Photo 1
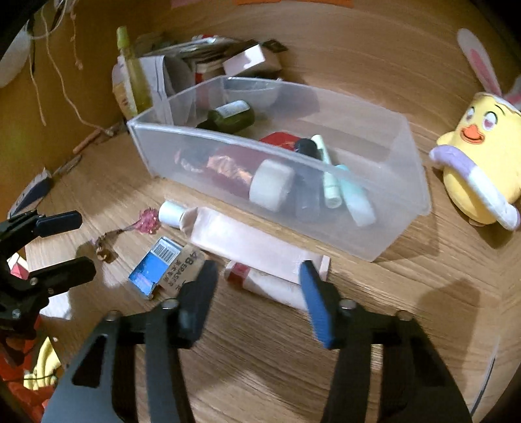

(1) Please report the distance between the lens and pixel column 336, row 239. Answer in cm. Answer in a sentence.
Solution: Pixel column 336, row 239 appears at a camera distance of 14.4 cm.
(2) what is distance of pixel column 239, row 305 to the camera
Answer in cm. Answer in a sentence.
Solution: The photo places pixel column 239, row 305 at a depth of 12.8 cm.
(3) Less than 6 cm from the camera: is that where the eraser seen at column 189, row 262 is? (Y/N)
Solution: N.
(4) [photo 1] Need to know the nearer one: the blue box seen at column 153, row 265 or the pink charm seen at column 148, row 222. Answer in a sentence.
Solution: In the depth comparison of the blue box seen at column 153, row 265 and the pink charm seen at column 148, row 222, the closer one is the blue box.
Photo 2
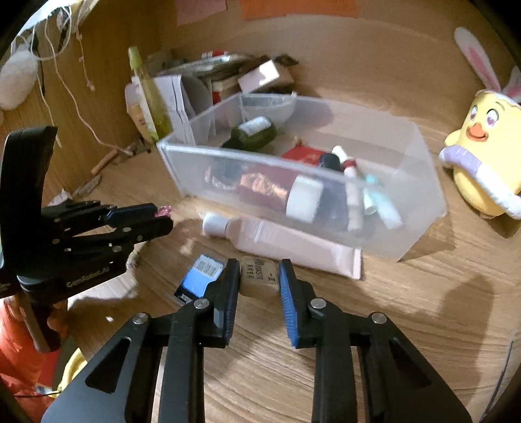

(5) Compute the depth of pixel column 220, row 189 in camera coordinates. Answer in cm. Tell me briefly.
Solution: The depth of pixel column 220, row 189 is 19.7 cm.
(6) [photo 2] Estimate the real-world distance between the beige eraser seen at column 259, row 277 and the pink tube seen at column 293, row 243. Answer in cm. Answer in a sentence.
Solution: The real-world distance between the beige eraser seen at column 259, row 277 and the pink tube seen at column 293, row 243 is approximately 6.1 cm.
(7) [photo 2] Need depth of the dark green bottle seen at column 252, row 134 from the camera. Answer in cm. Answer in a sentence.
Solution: The z-distance from the camera to the dark green bottle seen at column 252, row 134 is 24.5 cm.
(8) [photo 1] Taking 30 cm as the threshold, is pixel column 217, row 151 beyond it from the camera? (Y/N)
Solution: N.
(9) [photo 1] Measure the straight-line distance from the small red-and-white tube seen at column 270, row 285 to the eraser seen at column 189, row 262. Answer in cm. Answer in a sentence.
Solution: The actual distance between the small red-and-white tube seen at column 270, row 285 and the eraser seen at column 189, row 262 is close to 6.1 cm.
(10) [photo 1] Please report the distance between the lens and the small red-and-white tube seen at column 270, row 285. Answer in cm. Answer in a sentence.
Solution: The depth of the small red-and-white tube seen at column 270, row 285 is 12.2 cm.
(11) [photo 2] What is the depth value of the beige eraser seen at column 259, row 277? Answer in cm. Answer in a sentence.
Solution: Measured from the camera, the beige eraser seen at column 259, row 277 is 11.6 cm away.
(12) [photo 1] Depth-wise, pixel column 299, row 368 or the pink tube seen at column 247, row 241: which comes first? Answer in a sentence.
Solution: Comparing how far pixel column 299, row 368 and the pink tube seen at column 247, row 241 are from the camera, the nearer is pixel column 299, row 368.
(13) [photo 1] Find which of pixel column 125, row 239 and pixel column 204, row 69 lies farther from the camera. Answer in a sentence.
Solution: Of the pair pixel column 125, row 239 and pixel column 204, row 69, the one farther out is pixel column 204, row 69.
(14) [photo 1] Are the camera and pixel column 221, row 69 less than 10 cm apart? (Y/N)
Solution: N.
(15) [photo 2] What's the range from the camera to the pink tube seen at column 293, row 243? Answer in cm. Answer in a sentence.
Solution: The pink tube seen at column 293, row 243 is at a depth of 16.8 cm.
